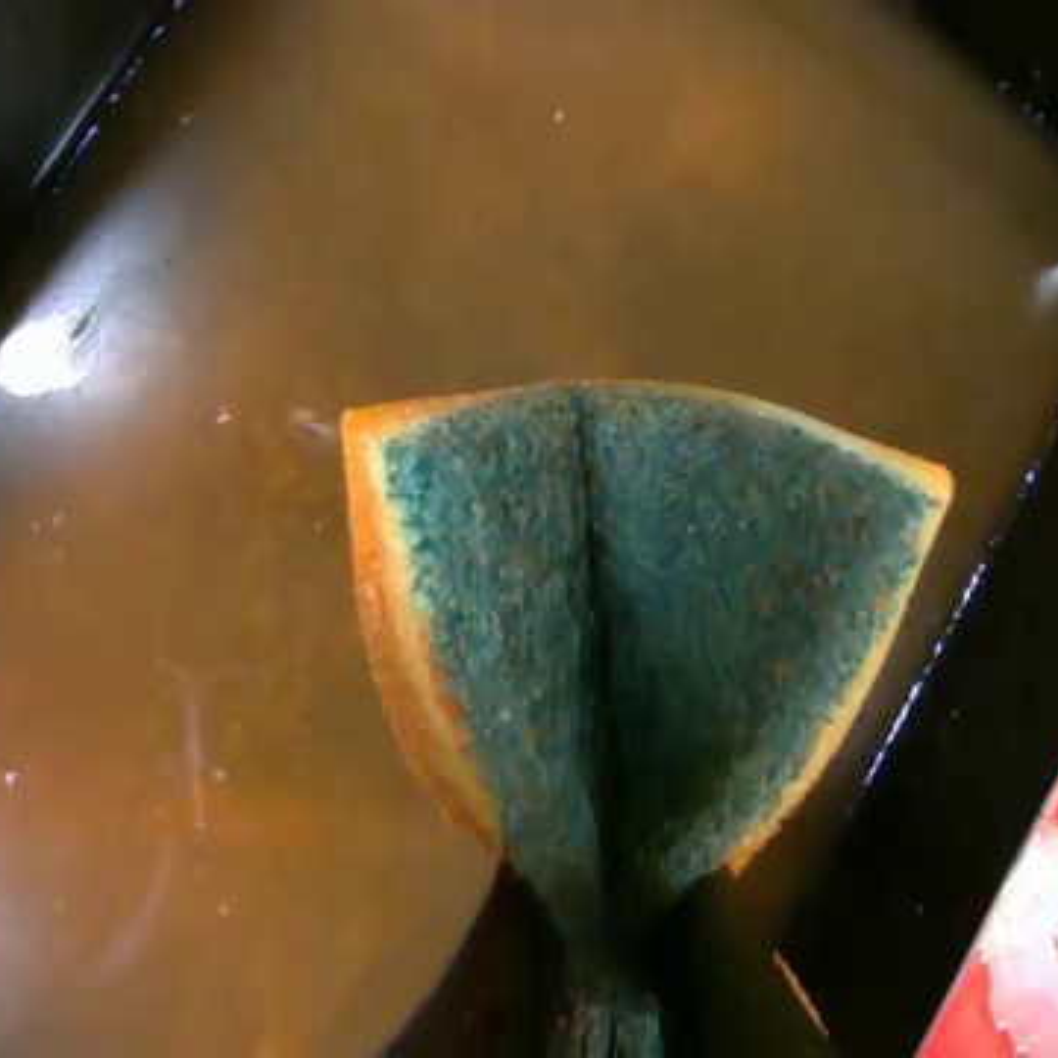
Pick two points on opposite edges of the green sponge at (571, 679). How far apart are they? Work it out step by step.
Actual size ≈ 4.2 cm
Edges: (358, 592), (815, 779)
Apparent size = √((815 − 358)² + (779 − 592)²) = 494 px
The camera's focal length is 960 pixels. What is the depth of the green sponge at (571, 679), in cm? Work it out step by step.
Depth = focal length × actual size / apparent size = 960 × 4.2 / 494 = 8.2 cm
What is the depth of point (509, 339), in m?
0.165
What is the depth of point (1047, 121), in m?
0.186
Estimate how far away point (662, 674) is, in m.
0.082
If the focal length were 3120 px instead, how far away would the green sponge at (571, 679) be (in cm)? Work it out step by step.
Depth = focal length × actual size / apparent size = 3120 × 4.2 / 494 = 26.5 cm
